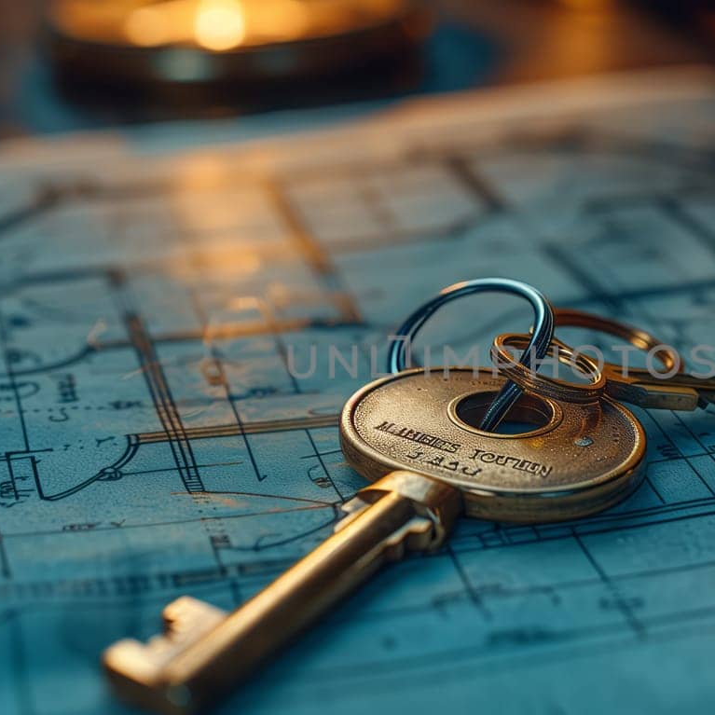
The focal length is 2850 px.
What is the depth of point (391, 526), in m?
0.271
